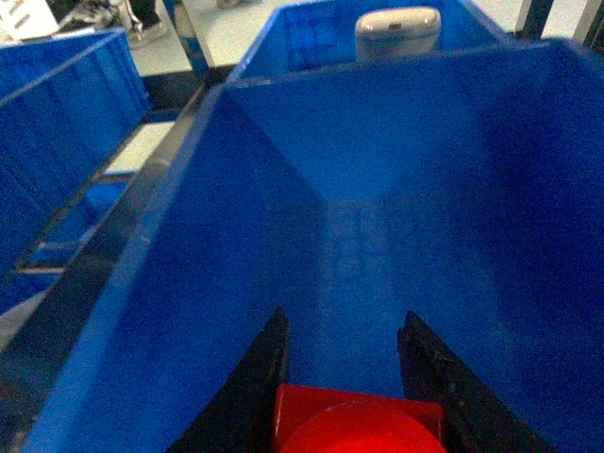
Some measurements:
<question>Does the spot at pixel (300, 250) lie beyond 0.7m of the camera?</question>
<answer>no</answer>
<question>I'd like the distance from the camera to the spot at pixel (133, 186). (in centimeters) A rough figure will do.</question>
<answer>54cm</answer>
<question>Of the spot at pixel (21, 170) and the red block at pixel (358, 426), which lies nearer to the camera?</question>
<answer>the red block at pixel (358, 426)</answer>
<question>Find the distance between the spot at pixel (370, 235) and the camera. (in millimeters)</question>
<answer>443mm</answer>
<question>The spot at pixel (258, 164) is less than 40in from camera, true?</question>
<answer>yes</answer>
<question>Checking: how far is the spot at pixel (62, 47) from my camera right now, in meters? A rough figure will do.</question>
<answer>0.82m</answer>
